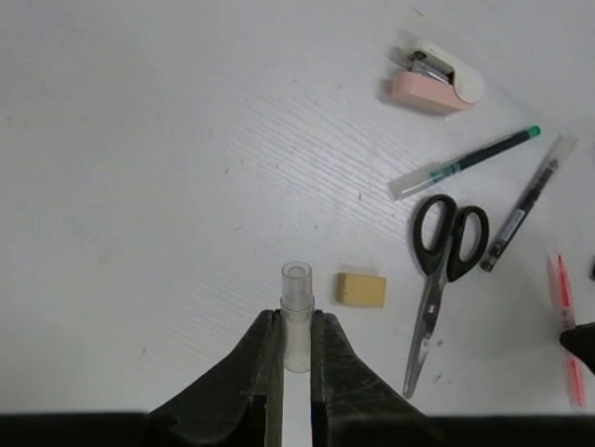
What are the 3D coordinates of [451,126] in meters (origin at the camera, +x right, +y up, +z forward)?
(0.119, 0.075, 0.404)

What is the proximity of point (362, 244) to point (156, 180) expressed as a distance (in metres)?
0.148

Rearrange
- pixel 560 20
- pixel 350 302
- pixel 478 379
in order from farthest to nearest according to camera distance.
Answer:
pixel 560 20
pixel 478 379
pixel 350 302

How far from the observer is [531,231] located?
0.424 meters

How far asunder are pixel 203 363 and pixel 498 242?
244 mm

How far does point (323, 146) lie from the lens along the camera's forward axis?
37.2cm

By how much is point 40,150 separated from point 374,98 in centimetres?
22.3

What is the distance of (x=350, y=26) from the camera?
0.381 metres

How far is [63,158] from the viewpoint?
323 mm

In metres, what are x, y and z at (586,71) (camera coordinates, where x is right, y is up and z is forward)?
(0.249, 0.131, 0.447)

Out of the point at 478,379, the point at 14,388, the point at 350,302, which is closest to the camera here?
the point at 14,388

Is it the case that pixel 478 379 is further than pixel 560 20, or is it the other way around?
pixel 560 20

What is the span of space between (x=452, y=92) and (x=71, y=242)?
0.276 meters

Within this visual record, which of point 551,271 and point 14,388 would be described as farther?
point 551,271

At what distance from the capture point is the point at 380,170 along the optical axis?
15.14 inches

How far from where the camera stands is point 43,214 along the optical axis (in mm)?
318

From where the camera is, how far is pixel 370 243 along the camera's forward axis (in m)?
0.380

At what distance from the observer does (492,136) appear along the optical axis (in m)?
0.415

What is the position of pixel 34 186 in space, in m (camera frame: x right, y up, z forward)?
(-0.156, 0.022, 0.317)

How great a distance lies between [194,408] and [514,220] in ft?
1.264

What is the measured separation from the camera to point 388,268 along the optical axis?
384 millimetres

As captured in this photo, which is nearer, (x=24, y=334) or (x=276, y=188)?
(x=24, y=334)

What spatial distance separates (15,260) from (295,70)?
0.707 feet
